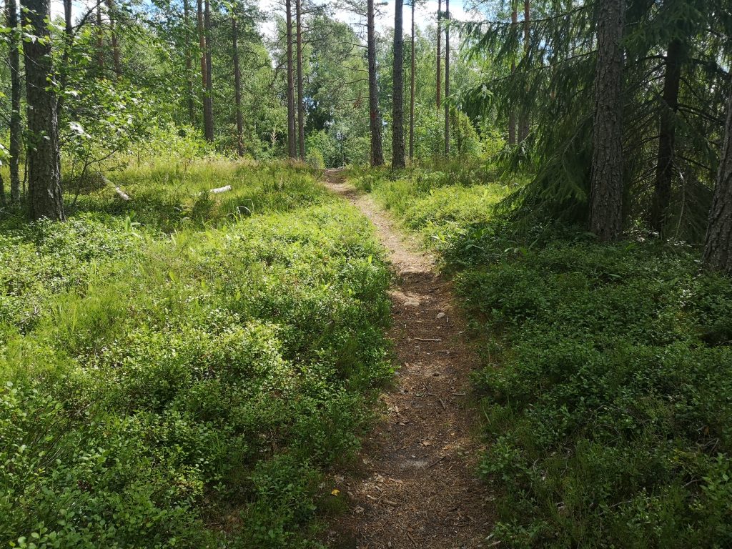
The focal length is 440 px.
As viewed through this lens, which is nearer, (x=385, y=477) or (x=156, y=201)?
(x=385, y=477)

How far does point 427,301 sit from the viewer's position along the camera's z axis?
23.9ft

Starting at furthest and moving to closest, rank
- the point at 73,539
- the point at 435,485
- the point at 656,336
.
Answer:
the point at 656,336
the point at 435,485
the point at 73,539

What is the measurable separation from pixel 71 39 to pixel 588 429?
9.30m

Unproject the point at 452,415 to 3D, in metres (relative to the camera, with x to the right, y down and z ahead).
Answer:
(0.89, 1.46, 4.57)

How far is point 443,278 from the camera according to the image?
314 inches

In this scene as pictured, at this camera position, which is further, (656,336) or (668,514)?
(656,336)

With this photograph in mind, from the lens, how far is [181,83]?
10242 millimetres

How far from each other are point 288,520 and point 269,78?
3742 cm

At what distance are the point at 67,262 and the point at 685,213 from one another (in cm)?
984

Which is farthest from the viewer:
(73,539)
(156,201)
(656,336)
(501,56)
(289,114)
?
(289,114)

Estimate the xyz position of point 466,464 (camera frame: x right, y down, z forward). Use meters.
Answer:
(0.89, 1.68, 3.90)

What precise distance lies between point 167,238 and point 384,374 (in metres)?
5.83

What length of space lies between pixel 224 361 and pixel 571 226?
21.6 ft

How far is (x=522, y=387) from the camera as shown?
4293 mm

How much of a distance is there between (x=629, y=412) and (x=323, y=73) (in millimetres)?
42313

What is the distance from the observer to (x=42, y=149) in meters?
8.32

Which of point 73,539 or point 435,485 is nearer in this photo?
point 73,539

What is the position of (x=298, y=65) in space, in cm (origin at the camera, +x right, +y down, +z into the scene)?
(-369, -1141, 2406)

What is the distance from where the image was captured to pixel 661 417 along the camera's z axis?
11.1 ft

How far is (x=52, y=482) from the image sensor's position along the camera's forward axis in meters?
2.82

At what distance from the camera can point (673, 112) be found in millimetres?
7398

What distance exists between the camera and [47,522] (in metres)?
2.58
